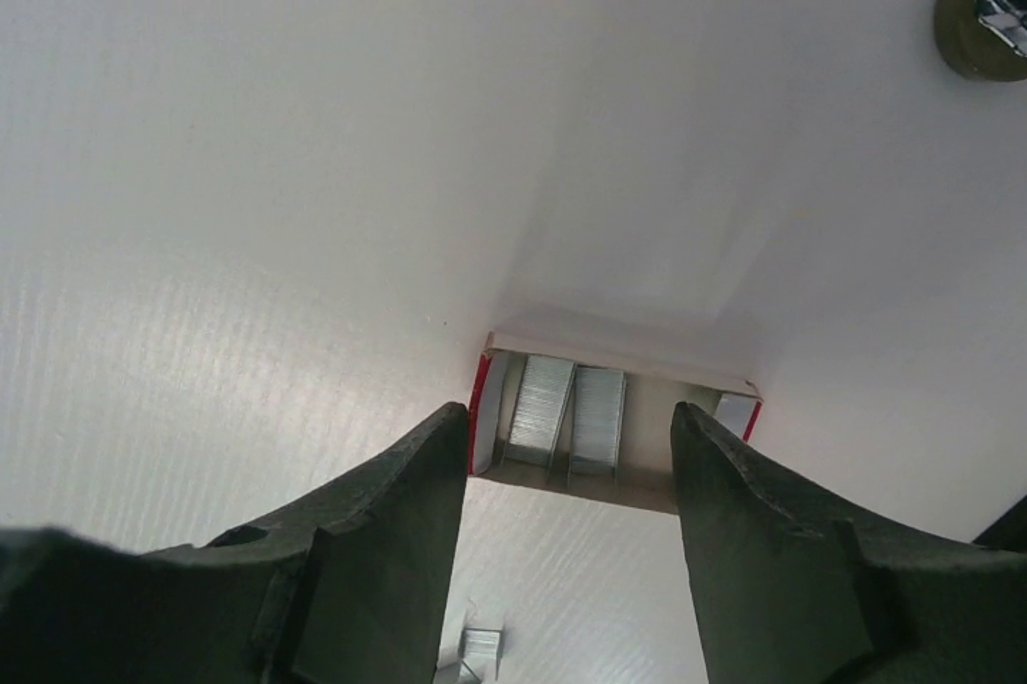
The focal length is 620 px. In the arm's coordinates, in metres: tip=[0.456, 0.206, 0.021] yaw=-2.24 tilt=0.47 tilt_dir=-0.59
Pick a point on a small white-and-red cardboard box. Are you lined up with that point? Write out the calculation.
Small white-and-red cardboard box: at (572, 406)
Where the gripper would land: (569, 395)
Gap right in the picture ≈ 0.001 m
Gap up in the picture ≈ -0.003 m
Picture right, in the arm's axes = (cos(yaw), sin(yaw)) = (cos(-2.24), sin(-2.24)) = (-0.620, -0.784)
Picture up, in the arm's axes = (-sin(yaw), cos(yaw)) = (0.784, -0.620)
Move = gap right × picture right + gap up × picture up = 0.001 × (-0.620, -0.784) + (-0.003) × (0.784, -0.620) = (-0.003, 0.001) m
New position = tip + move = (0.456, 0.206) + (-0.003, 0.001) = (0.453, 0.207) m
Length of the move = √((-0.003)² + 0.001²) = 0.003 m
Lined up (within 0.02 m)? 0.003 < 0.02, so yes
